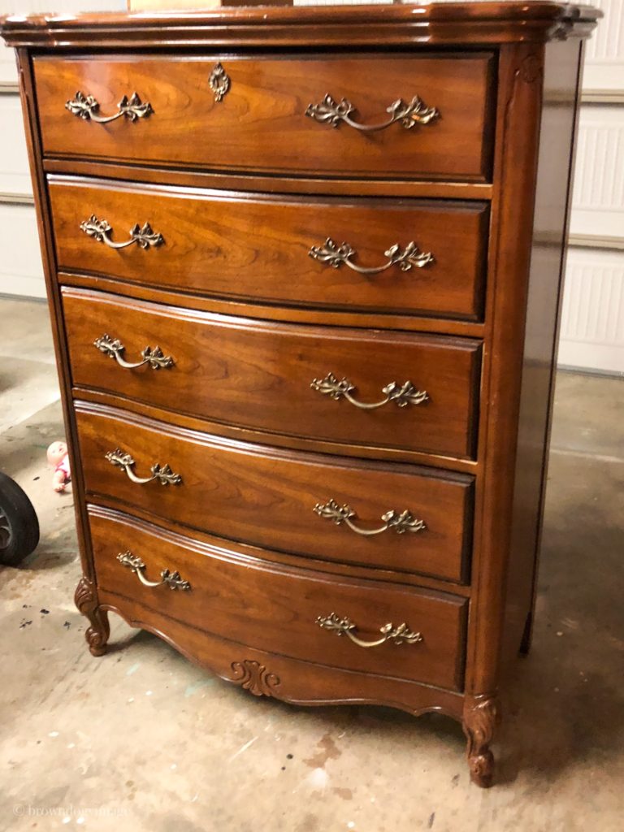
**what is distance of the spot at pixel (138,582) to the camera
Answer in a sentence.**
The spot at pixel (138,582) is at a depth of 265.3 cm.

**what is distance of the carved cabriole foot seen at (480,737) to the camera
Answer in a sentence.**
The carved cabriole foot seen at (480,737) is at a depth of 238.5 cm.

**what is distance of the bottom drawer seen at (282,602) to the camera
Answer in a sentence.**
The bottom drawer seen at (282,602) is at a depth of 244.2 cm.

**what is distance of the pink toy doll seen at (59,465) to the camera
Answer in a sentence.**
The pink toy doll seen at (59,465) is at a depth of 361.9 cm.

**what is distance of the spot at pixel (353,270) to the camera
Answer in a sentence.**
The spot at pixel (353,270) is at a depth of 215.0 cm.

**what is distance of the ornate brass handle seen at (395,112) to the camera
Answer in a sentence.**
The ornate brass handle seen at (395,112) is at a depth of 203.4 cm.

